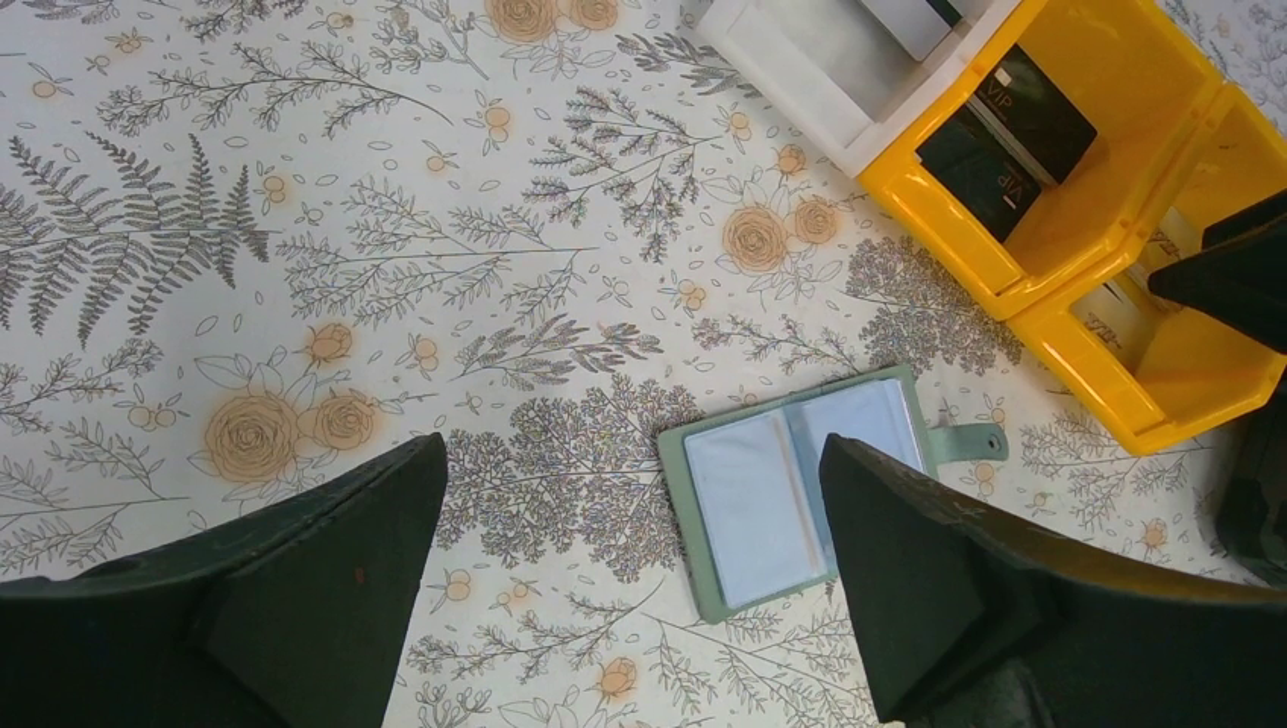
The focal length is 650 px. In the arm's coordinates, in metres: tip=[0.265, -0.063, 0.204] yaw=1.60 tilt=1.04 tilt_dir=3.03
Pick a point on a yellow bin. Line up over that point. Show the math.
Yellow bin: at (1110, 49)
Where the gripper would land: (555, 462)
Offset right in the picture ≈ 0.328 m
Offset up in the picture ≈ 0.251 m
Picture right, in the arm's axes = (cos(yaw), sin(yaw)) = (cos(1.60), sin(1.60)) = (-0.029, 1.000)
Picture up, in the arm's axes = (-sin(yaw), cos(yaw)) = (-1.000, -0.029)
Move = offset right × picture right + offset up × picture up = 0.328 × (-0.029, 1.000) + 0.251 × (-1.000, -0.029) = (-0.261, 0.321) m
New position = tip + move = (0.265, -0.063) + (-0.261, 0.321) = (0.004, 0.258) m
Length of the move = √((-0.261)² + 0.321²) = 0.414 m
Lined up already (within 0.02 m)? 0.414 ≥ 0.02, so no
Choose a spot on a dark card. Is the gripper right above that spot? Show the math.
Dark card: at (967, 160)
Where the gripper would land: (555, 462)
Offset right in the picture ≈ 0.253 m
Offset up in the picture ≈ 0.188 m
Picture right, in the arm's axes = (cos(yaw), sin(yaw)) = (cos(1.60), sin(1.60)) = (-0.029, 1.000)
Picture up, in the arm's axes = (-sin(yaw), cos(yaw)) = (-1.000, -0.029)
Move = offset right × picture right + offset up × picture up = 0.253 × (-0.029, 1.000) + 0.188 × (-1.000, -0.029) = (-0.195, 0.248) m
New position = tip + move = (0.265, -0.063) + (-0.195, 0.248) = (0.070, 0.185) m
Length of the move = √((-0.195)² + 0.248²) = 0.315 m
Lined up (within 0.02 m)? 0.315 ≥ 0.02, so no
